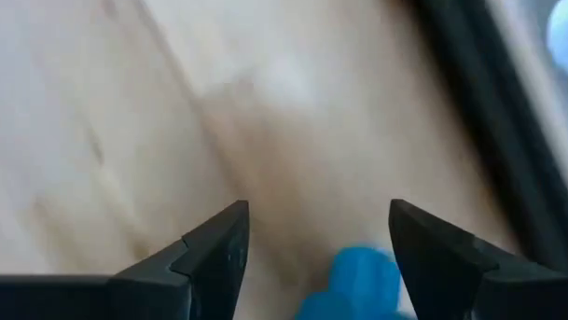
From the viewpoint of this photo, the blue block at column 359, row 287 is 11.1 cm away.
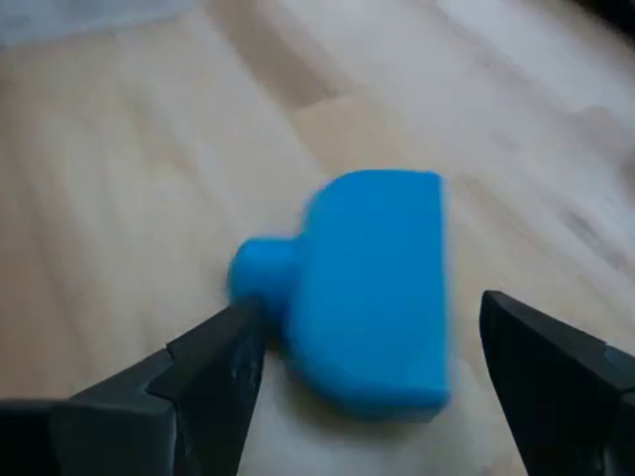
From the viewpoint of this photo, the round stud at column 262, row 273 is 11.4 cm away.
